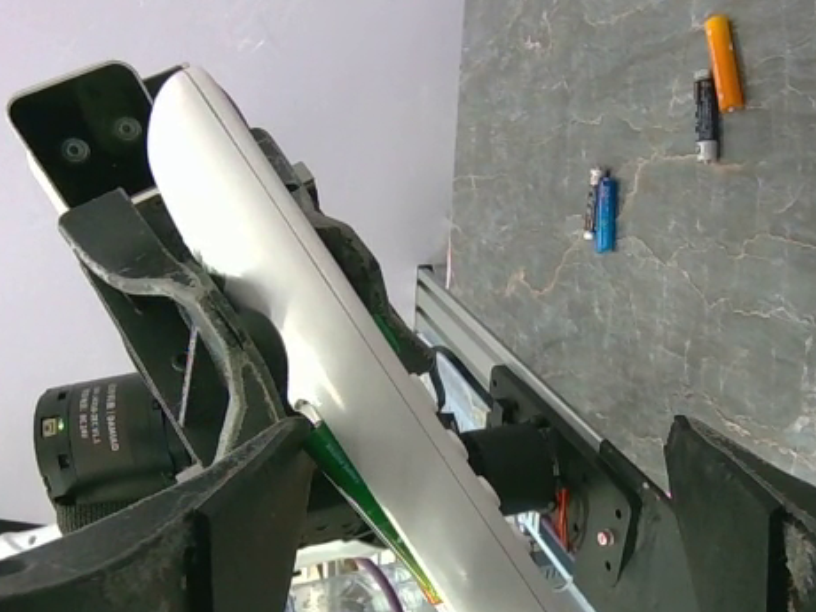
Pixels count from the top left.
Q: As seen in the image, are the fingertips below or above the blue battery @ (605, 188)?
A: Below.
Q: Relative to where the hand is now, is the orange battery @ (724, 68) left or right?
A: Right.
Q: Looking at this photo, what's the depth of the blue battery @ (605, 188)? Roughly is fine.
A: 0.41 metres.
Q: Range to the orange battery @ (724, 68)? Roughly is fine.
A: 0.31 metres.
